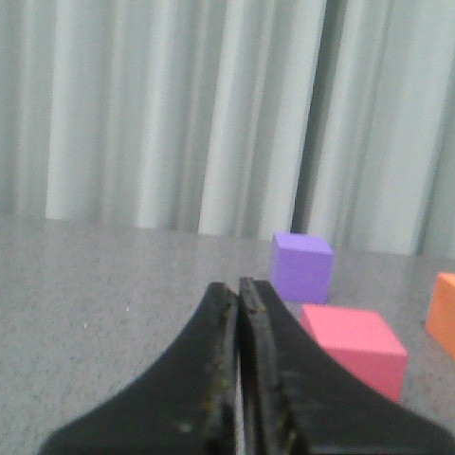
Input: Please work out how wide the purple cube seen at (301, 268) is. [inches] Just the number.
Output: 2.6
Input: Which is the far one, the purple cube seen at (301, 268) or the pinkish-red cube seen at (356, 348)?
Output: purple cube
